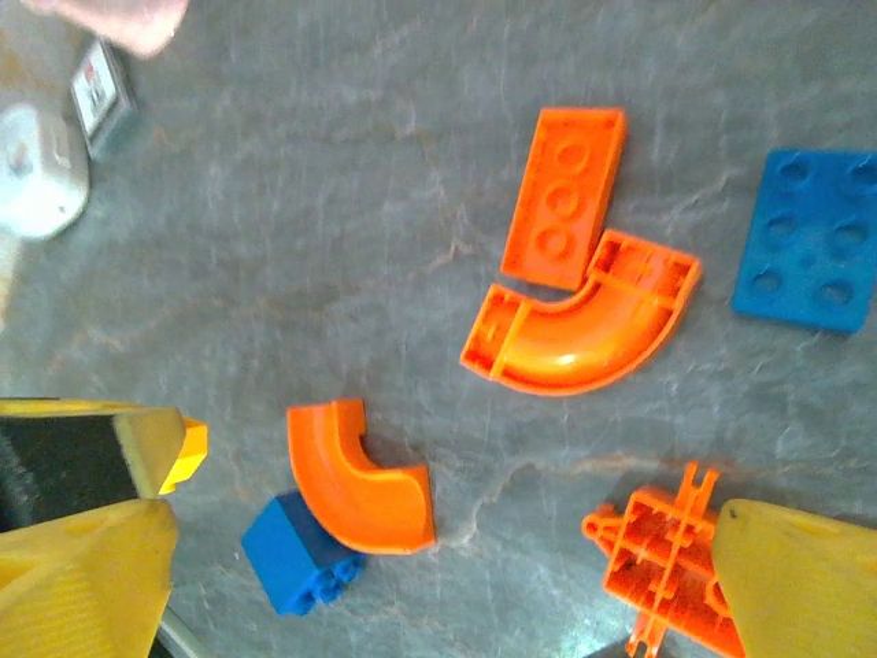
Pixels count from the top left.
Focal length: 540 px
> Should a rope on the blue brick at column 299, row 550 be pulled rightwards to centre it in the frame?
Yes.
> Suppose a hand presses on the camera-view right side of the orange ladder brick at column 672, row 555 and shoves it sideways; will the orange ladder brick at column 672, row 555 go away from the gripper or toward the gripper?
Toward the gripper.
> Where would you grab the orange ladder brick at column 672, row 555, its left or right side, to pull it in toward the middle of the image?
Left.
> If this image were rotated 180 degrees, which side of the blue brick at column 299, row 550 would the gripper be on, right or left?
Left.
> Does hugging the right side of the frame give less or more clearance from the blue plate at column 809, row 239 than hugging the left side?
Less.
